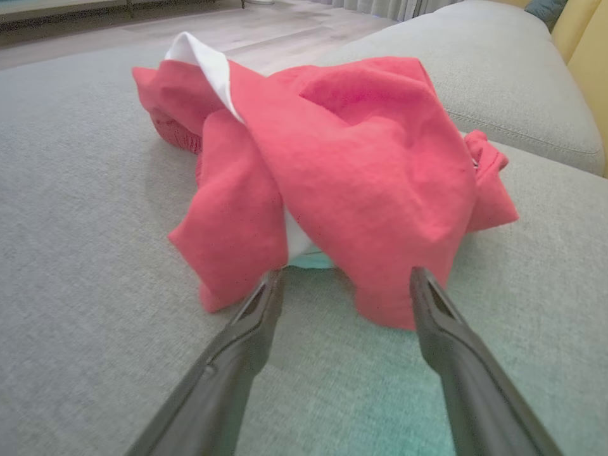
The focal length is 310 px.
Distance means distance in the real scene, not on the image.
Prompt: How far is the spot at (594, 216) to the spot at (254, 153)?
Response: 25 cm

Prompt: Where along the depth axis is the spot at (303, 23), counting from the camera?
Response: 267 cm

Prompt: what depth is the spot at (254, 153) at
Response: 13 cm

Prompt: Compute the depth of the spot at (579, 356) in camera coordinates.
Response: 12 cm

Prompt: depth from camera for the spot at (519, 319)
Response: 14 cm

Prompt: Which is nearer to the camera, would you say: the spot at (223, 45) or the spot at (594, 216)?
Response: the spot at (594, 216)

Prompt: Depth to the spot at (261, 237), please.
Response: 13 cm

